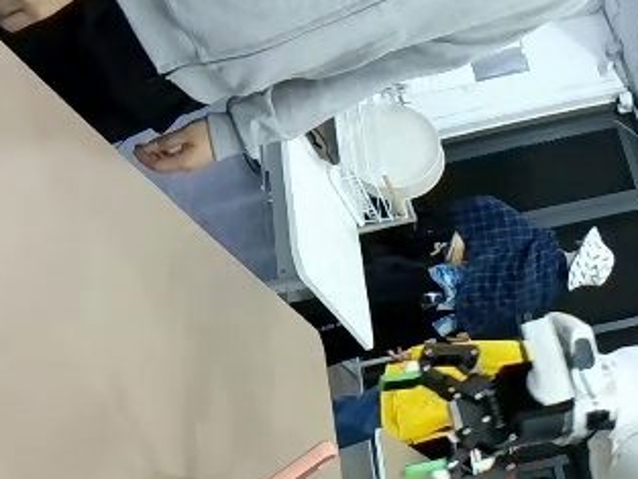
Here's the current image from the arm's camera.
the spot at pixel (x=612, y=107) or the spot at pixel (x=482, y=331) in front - The spot at pixel (x=482, y=331).
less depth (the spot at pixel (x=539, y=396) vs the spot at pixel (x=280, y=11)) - The spot at pixel (x=539, y=396).
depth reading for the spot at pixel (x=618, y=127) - 545.7 centimetres.
